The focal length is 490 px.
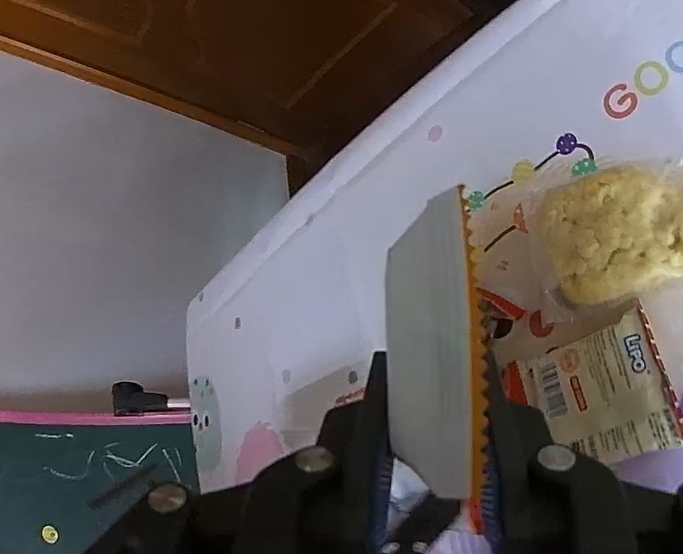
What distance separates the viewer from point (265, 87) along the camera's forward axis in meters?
1.44

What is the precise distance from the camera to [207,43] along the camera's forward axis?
124.8cm

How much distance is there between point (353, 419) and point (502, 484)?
0.111 ft

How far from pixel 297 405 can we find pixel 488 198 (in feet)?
0.75

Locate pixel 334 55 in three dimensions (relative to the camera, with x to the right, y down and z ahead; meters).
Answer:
(-0.038, -0.653, 1.340)

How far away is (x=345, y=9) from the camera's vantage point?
3.891 feet

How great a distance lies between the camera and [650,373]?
167mm

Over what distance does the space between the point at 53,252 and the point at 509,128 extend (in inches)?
44.24

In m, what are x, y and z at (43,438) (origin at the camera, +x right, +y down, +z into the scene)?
(-0.511, 0.273, 0.673)

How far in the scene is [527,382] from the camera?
21.9 cm

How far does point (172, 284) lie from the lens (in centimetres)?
123.7

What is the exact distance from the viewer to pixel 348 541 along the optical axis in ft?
0.22

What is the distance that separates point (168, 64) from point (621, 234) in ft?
4.72

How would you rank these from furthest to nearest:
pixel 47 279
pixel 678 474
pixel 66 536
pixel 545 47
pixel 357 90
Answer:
pixel 357 90
pixel 47 279
pixel 66 536
pixel 545 47
pixel 678 474

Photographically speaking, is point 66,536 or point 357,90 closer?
point 66,536

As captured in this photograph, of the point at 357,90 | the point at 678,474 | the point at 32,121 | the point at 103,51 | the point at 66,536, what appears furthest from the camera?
the point at 357,90

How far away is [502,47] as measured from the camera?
0.906 feet

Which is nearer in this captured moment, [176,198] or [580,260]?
[580,260]

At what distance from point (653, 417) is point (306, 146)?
1.66m

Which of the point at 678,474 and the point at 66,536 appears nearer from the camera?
the point at 678,474

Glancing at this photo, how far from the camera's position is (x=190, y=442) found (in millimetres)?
758

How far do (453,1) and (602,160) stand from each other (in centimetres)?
120.1

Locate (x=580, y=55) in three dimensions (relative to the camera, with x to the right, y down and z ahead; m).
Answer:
(0.131, -0.125, 0.229)
